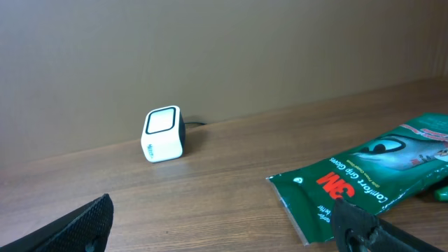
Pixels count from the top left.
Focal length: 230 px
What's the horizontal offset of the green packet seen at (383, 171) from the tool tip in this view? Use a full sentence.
I need to move sideways to line up with the green packet seen at (383, 171), and the move is 215 millimeters to the right.
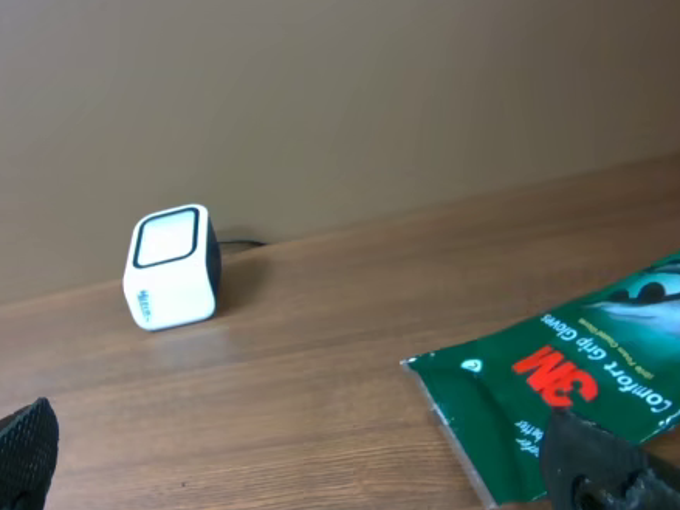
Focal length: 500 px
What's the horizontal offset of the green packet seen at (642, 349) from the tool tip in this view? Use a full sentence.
I need to move sideways to line up with the green packet seen at (642, 349), and the move is 207 millimeters to the right.
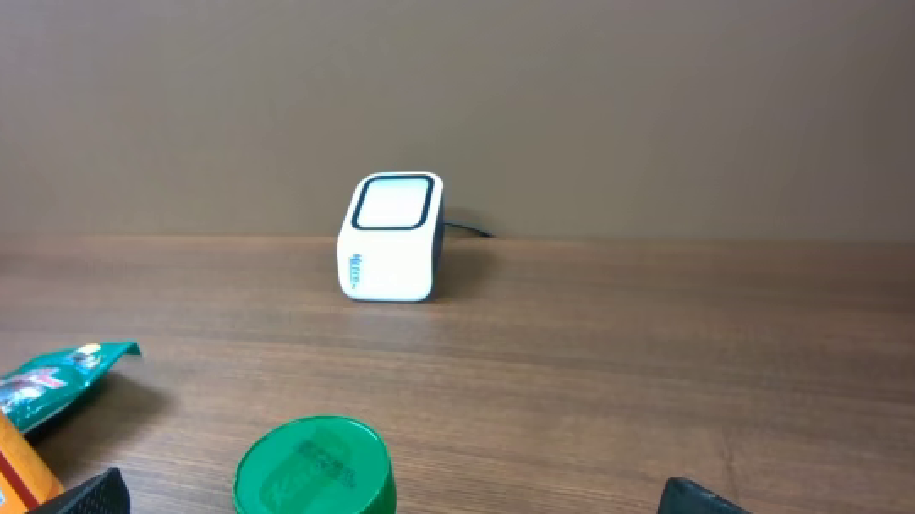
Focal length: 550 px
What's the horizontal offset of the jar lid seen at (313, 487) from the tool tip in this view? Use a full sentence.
I need to move sideways to line up with the jar lid seen at (313, 487), and the move is 31 millimeters to the left.
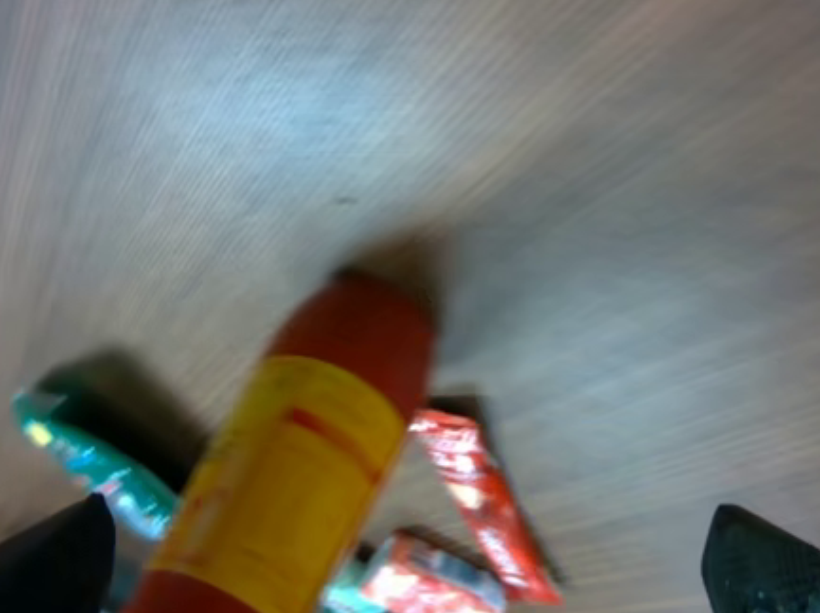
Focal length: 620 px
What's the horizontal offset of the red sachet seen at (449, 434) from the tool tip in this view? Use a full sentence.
I need to move sideways to line up with the red sachet seen at (449, 434), and the move is 17 millimeters to the right.
